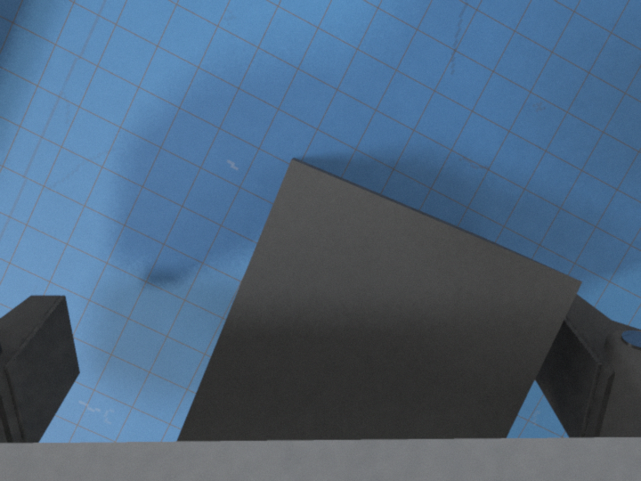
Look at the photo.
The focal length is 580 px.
hand-frame displacement to the block @ [375, 325]: right by 0.4 in, up by 0.6 in, back by 0.8 in
EE-frame vertical error the spot at pixel [508, 186]: up by 0.7 in
the spot at pixel [22, 26] forward distance from tips along the gripper's axis: 1.3 in
TCP correction for the spot at pixel [453, 76]: right by 1.2 in, up by 1.6 in
the spot at pixel [22, 26] lateral displacement from the jaws: left by 2.2 in
camera depth of the spot at pixel [508, 186]: 4.8 in
the spot at pixel [453, 76] forward offset from the jaw tips along the gripper's axis: 1.3 in
up-down alignment to the spot at pixel [22, 26], tool frame: up by 2.0 in
